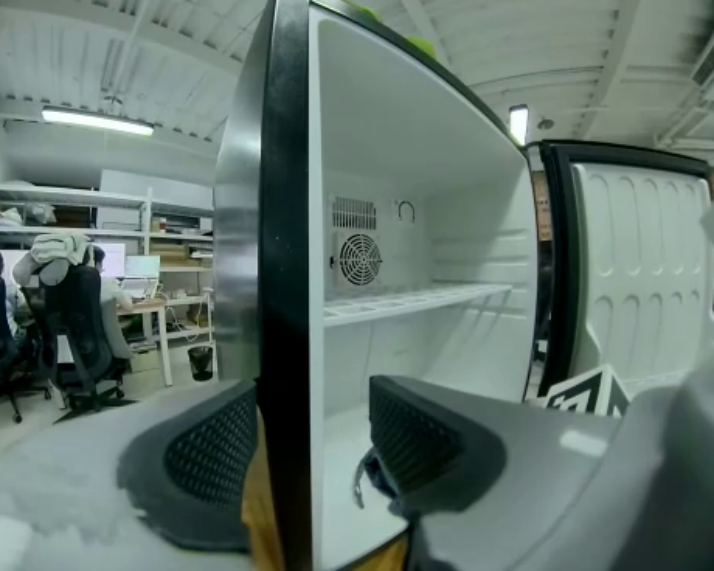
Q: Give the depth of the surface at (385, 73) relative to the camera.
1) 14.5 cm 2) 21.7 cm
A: 1
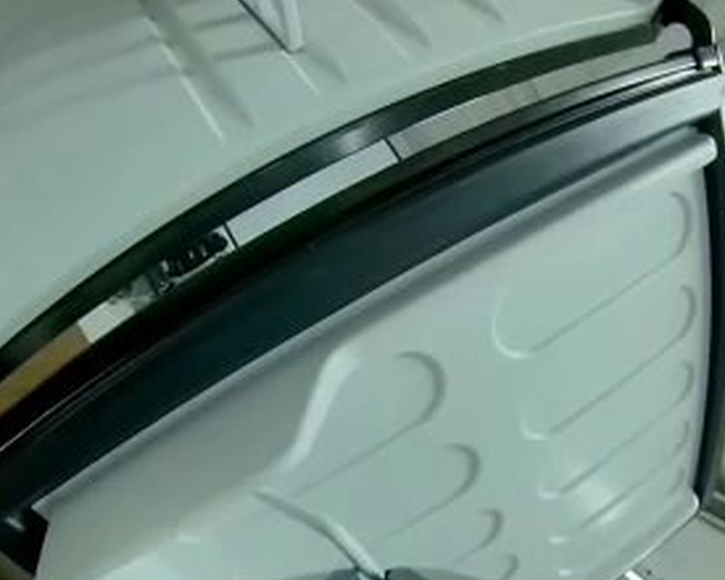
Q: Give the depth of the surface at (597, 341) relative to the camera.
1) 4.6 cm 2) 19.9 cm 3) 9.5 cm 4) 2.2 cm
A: 2
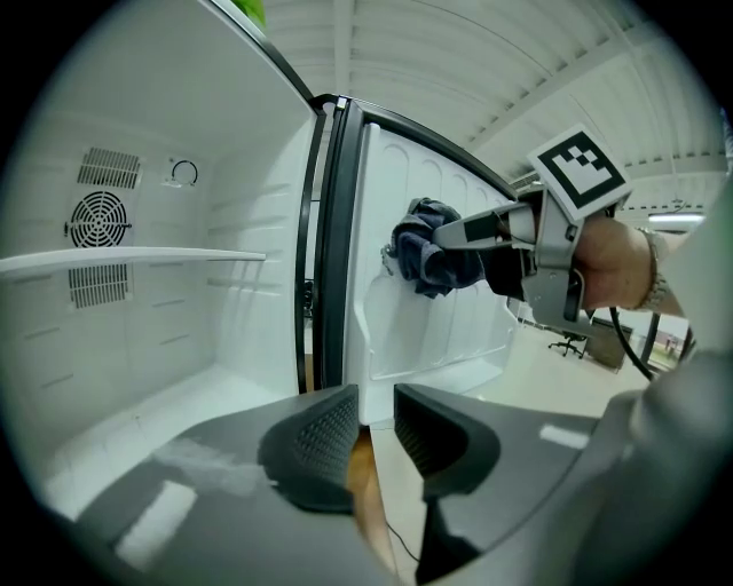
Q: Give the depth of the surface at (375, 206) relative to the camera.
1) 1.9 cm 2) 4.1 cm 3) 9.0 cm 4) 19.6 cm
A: 4
